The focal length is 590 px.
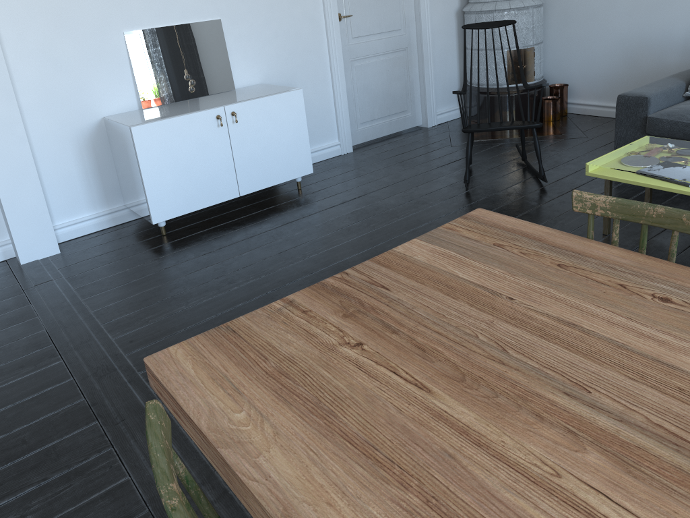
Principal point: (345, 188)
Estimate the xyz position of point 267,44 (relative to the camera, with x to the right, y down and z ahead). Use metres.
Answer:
(-0.59, -1.09, 4.49)

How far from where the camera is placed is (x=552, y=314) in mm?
1186

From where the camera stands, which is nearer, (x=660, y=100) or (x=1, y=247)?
(x=1, y=247)

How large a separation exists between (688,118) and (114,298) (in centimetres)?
353

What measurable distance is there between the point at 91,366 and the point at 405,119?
3783mm

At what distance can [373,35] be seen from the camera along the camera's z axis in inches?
203

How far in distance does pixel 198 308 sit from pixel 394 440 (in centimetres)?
208

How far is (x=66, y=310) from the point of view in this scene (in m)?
2.94

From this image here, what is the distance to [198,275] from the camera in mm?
3167

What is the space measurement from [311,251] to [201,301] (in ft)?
2.26

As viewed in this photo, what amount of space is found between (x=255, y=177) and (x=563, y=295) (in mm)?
2970

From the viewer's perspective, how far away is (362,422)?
95 cm

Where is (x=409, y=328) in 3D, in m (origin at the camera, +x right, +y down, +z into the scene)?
(0.13, 0.28, 1.20)

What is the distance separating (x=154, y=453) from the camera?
79 cm

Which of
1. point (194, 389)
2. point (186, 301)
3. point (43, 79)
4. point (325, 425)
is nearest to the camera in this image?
point (325, 425)

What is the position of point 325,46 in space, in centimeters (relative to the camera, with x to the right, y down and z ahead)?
(-16, -114, 481)

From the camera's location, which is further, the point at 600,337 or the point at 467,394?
the point at 600,337

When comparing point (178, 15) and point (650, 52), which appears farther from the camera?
point (650, 52)

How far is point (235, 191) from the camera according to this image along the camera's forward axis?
12.9ft

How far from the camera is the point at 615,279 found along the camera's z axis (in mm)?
1281

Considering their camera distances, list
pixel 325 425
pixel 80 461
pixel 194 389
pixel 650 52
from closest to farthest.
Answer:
pixel 325 425 < pixel 194 389 < pixel 80 461 < pixel 650 52

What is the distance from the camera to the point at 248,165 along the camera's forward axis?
3958 millimetres

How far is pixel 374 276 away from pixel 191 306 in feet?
5.54
